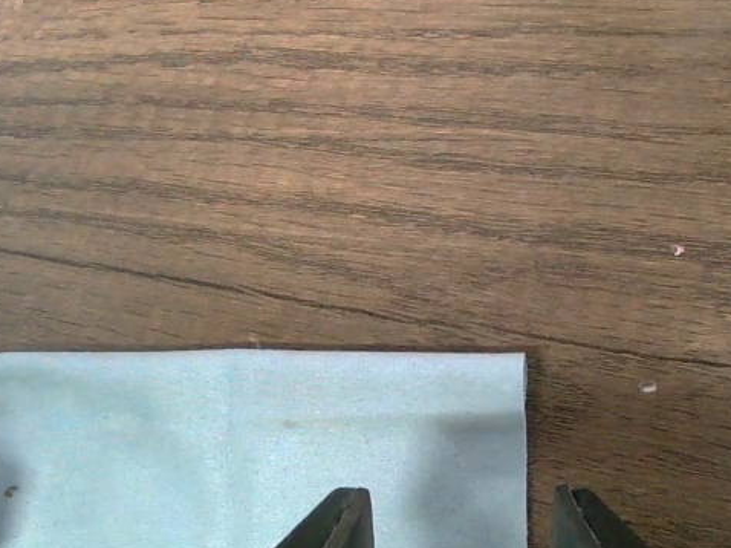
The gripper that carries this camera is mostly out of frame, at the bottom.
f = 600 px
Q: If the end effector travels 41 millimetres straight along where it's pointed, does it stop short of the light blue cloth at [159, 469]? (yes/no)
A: No.
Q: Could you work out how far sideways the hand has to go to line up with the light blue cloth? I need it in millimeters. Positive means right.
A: -66
